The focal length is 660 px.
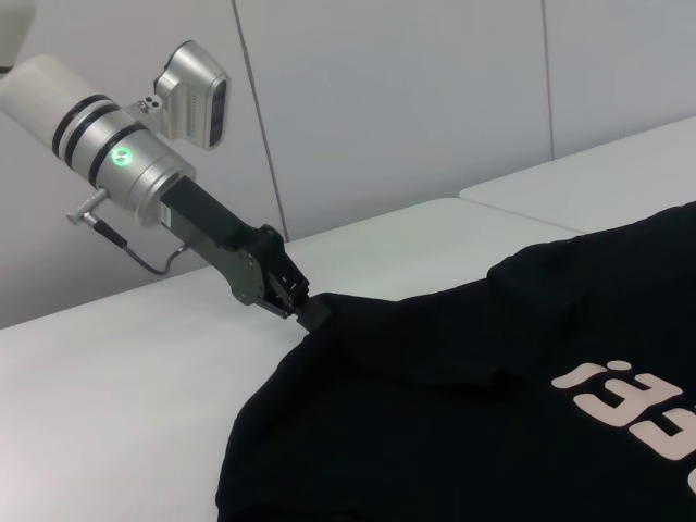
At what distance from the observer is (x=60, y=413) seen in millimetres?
489

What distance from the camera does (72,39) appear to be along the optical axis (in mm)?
713

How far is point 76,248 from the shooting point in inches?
29.89

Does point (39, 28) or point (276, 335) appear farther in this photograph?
point (39, 28)

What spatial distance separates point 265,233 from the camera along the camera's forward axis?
0.465 m

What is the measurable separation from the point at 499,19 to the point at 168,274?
0.532 meters

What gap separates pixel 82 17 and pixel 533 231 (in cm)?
52.5

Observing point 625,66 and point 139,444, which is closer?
point 139,444

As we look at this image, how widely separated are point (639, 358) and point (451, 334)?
0.125 metres

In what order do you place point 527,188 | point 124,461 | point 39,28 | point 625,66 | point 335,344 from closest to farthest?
1. point 124,461
2. point 335,344
3. point 39,28
4. point 527,188
5. point 625,66

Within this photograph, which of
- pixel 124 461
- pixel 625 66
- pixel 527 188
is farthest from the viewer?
pixel 625 66

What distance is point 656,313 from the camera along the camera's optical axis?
0.460 metres

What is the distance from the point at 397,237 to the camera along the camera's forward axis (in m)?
0.724

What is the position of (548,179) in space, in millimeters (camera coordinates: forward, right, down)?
(827, 243, -104)

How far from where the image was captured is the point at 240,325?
0.577 meters

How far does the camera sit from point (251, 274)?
1.541 ft

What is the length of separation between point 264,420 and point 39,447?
0.522 feet

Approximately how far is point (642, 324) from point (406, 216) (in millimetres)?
381

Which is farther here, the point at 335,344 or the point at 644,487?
the point at 335,344

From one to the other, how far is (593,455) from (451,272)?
280mm

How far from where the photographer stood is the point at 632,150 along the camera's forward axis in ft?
2.903

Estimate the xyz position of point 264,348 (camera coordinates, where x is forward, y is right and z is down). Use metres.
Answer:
(0.523, -0.071, 0.068)

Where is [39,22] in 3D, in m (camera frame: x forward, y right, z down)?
(0.697, -0.330, -0.253)
